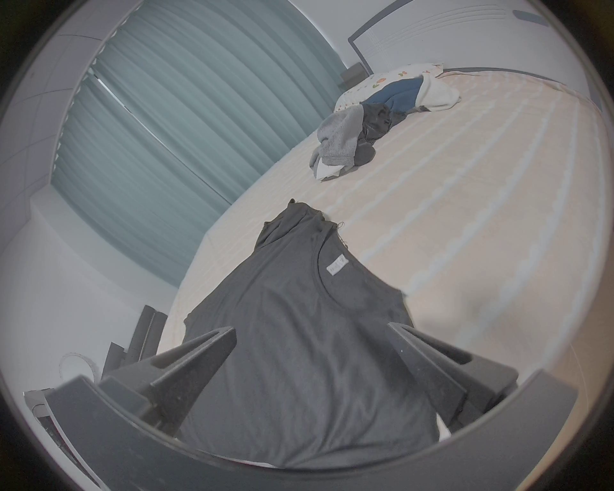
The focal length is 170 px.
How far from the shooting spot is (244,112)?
1110mm

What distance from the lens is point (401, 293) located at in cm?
16.0

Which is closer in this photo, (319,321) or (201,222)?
(319,321)

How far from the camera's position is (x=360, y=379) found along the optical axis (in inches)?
5.20

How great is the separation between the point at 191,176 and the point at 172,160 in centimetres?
24.6

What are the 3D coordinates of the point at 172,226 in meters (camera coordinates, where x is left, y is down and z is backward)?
(1.519, -0.211, -1.538)

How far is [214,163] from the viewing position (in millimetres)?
1298

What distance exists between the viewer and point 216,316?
14.60 inches

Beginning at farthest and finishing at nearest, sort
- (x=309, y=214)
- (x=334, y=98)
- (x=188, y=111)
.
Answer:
(x=334, y=98)
(x=188, y=111)
(x=309, y=214)

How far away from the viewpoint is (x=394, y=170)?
0.285m

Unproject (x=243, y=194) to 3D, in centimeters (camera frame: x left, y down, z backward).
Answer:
(50.3, -39.9, -123.1)

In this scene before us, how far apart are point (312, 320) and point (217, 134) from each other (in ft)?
5.335

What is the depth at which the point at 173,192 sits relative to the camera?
133.8 cm

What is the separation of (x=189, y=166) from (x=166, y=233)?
0.873 metres

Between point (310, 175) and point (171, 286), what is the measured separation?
9.025 ft

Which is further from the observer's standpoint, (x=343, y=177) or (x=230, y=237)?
(x=230, y=237)

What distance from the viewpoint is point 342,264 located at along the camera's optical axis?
0.774ft

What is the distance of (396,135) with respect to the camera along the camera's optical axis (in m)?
0.359

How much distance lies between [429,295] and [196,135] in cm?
177.9

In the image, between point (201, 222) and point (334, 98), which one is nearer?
point (334, 98)

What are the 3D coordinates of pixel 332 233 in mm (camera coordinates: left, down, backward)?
(-45, -21, -289)

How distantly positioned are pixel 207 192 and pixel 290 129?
0.988 m

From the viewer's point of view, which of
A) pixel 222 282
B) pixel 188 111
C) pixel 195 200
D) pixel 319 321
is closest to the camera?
pixel 319 321
